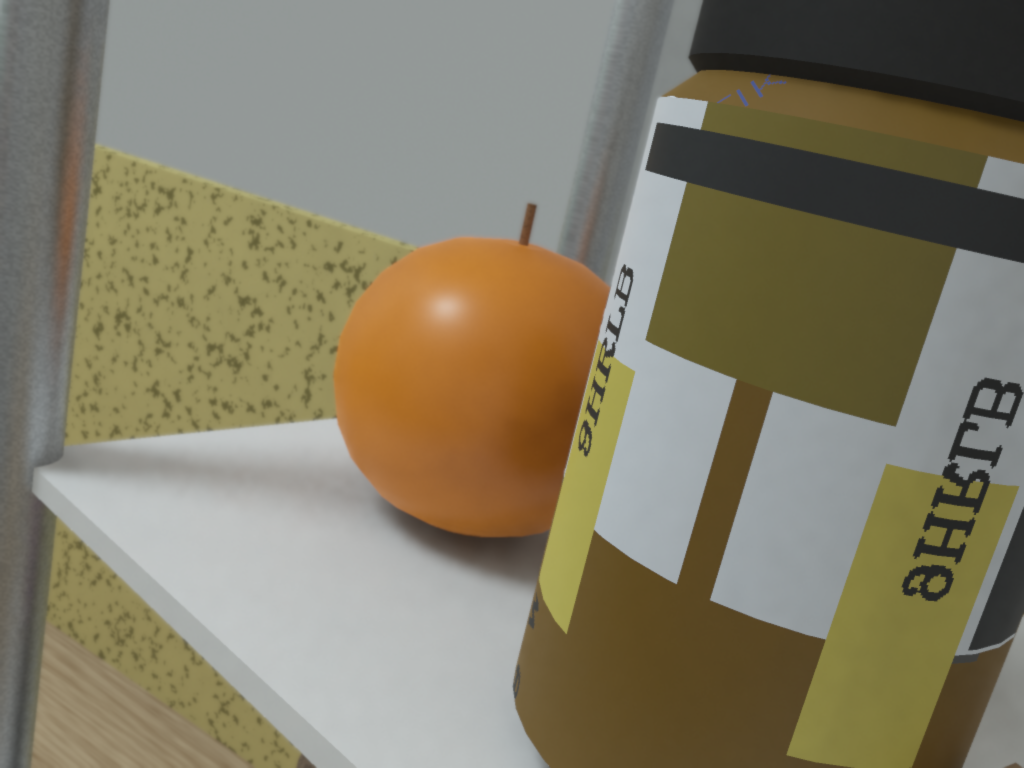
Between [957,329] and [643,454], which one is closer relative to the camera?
[957,329]

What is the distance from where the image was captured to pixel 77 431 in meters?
0.88

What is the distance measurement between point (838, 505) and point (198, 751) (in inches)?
31.69

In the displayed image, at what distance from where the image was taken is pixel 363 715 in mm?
169

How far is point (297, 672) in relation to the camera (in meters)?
0.18

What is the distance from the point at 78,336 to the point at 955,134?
86.7cm

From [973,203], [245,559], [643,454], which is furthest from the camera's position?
[245,559]

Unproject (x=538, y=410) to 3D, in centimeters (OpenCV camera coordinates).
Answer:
(0.6, 0.6, 21.2)

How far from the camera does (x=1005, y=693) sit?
230mm

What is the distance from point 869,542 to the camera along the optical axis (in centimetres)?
12.7

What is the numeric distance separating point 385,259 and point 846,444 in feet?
1.89

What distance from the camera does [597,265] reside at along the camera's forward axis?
368mm

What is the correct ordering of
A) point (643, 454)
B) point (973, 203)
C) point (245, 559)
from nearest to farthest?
point (973, 203) → point (643, 454) → point (245, 559)

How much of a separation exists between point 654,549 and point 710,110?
62 millimetres

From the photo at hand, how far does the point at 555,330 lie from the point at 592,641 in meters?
0.08

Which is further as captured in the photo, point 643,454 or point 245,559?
point 245,559

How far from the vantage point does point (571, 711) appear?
153 mm

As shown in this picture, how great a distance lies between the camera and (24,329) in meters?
0.22

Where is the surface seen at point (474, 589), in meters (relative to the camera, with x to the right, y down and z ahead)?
(-0.009, 0.047, 0.222)

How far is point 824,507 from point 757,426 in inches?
0.53

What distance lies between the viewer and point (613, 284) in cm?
15.7

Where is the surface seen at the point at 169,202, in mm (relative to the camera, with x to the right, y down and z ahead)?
(-276, -146, 783)

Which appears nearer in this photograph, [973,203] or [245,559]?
[973,203]
